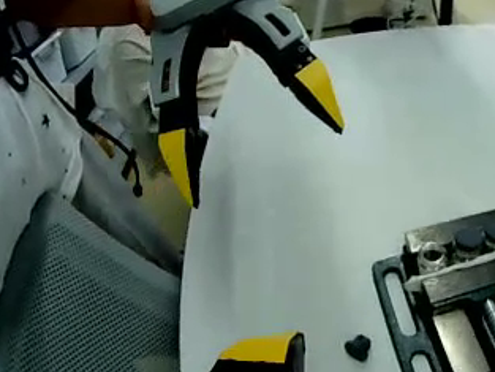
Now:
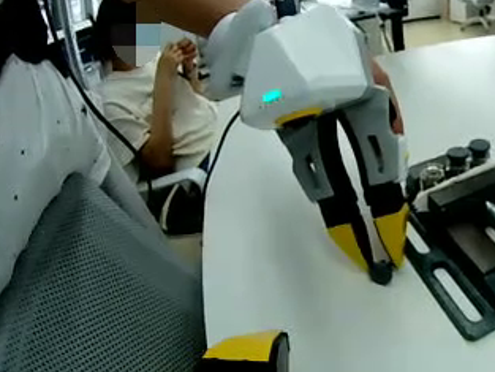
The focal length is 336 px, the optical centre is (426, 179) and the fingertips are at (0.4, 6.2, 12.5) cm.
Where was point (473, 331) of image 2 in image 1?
out of view
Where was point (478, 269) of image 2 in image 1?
out of view
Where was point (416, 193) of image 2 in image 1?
[410, 274]
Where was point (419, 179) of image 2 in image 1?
[418, 256]
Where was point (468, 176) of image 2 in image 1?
[475, 264]
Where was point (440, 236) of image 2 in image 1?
[427, 324]
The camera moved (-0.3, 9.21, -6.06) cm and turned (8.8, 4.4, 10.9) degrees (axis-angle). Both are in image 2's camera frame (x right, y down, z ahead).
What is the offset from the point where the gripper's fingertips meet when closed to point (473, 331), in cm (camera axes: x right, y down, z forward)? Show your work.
Same point in image 1: out of view, so can't triangulate
Depth ≈ 21.2 cm
Right of the camera ≈ 3.2 cm
Down from the camera ≈ 10.4 cm
From the fingertips = (right, down, depth) − fingertips = (3.2, 10.4, 21.2) − (0.4, 6.2, 12.5) = (2.8, 4.2, 8.7) cm
Would closing now pinch that exact spot? no
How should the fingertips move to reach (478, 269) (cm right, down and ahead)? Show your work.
Same point in image 1: out of view, so can't triangulate
Depth ≈ 23.3 cm
Right of the camera ≈ 3.7 cm
Down from the camera ≈ 6.4 cm
From the fingertips = (right, down, depth) − fingertips = (3.7, 6.4, 23.3) − (0.4, 6.2, 12.5) = (3.3, 0.2, 10.8) cm
Would closing now pinch that exact spot? no
